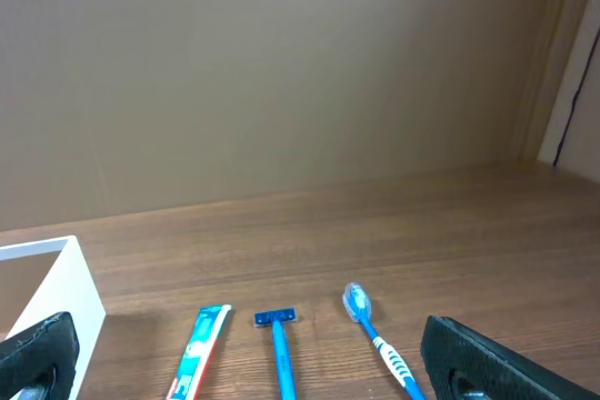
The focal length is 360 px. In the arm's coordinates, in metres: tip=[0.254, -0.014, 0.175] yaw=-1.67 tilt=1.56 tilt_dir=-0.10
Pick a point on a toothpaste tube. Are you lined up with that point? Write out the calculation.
Toothpaste tube: at (211, 315)
Where the gripper would land if it went straight down: below the picture
Gap right in the picture ≈ -0.069 m
Gap up in the picture ≈ 0.204 m
Picture right, in the arm's axes = (cos(yaw), sin(yaw)) = (cos(-1.67), sin(-1.67)) = (-0.099, -0.995)
Picture up, in the arm's axes = (-sin(yaw), cos(yaw)) = (0.995, -0.099)
Move = gap right × picture right + gap up × picture up = -0.069 × (-0.099, -0.995) + 0.204 × (0.995, -0.099) = (0.210, 0.048) m
Target = tip + move = (0.254, -0.014) + (0.210, 0.048) = (0.464, 0.034) m
Length of the move = √(0.210² + 0.048²) = 0.215 m
Lined up (within 0.02 m)? 0.215 ≥ 0.02, so no
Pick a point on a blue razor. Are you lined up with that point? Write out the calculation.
Blue razor: at (276, 317)
Where the gripper would land if it went straight down: below the picture
Gap right in the picture ≈ -0.005 m
Gap up in the picture ≈ 0.198 m
Picture right, in the arm's axes = (cos(yaw), sin(yaw)) = (cos(-1.67), sin(-1.67)) = (-0.099, -0.995)
Picture up, in the arm's axes = (-sin(yaw), cos(yaw)) = (0.995, -0.099)
Move = gap right × picture right + gap up × picture up = -0.005 × (-0.099, -0.995) + 0.198 × (0.995, -0.099) = (0.198, -0.015) m
Target = tip + move = (0.254, -0.014) + (0.198, -0.015) = (0.452, -0.029) m
Length of the move = √(0.198² + (-0.015)²) = 0.199 m
Lined up (within 0.02 m)? 0.199 ≥ 0.02, so no
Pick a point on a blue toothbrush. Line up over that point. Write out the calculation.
Blue toothbrush: at (357, 301)
Where the gripper would land if it went straight down: below the picture
Gap right in the picture ≈ 0.074 m
Gap up in the picture ≈ 0.198 m
Picture right, in the arm's axes = (cos(yaw), sin(yaw)) = (cos(-1.67), sin(-1.67)) = (-0.099, -0.995)
Picture up, in the arm's axes = (-sin(yaw), cos(yaw)) = (0.995, -0.099)
Move = gap right × picture right + gap up × picture up = 0.074 × (-0.099, -0.995) + 0.198 × (0.995, -0.099) = (0.190, -0.093) m
Target = tip + move = (0.254, -0.014) + (0.190, -0.093) = (0.444, -0.107) m
Length of the move = √(0.190² + (-0.093)²) = 0.212 m
Already lined up (within 0.02 m)? 0.212 ≥ 0.02, so no
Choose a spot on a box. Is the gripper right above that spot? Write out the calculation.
Box: at (19, 282)
Where the gripper would land if it went straight down: below the picture
Gap right in the picture ≈ -0.259 m
Gap up in the picture ≈ 0.218 m
Picture right, in the arm's axes = (cos(yaw), sin(yaw)) = (cos(-1.67), sin(-1.67)) = (-0.099, -0.995)
Picture up, in the arm's axes = (-sin(yaw), cos(yaw)) = (0.995, -0.099)
Move = gap right × picture right + gap up × picture up = -0.259 × (-0.099, -0.995) + 0.218 × (0.995, -0.099) = (0.243, 0.236) m
Target = tip + move = (0.254, -0.014) + (0.243, 0.236) = (0.497, 0.222) m
Length of the move = √(0.243² + 0.236²) = 0.339 m
Lined up (within 0.02 m)? 0.339 ≥ 0.02, so no
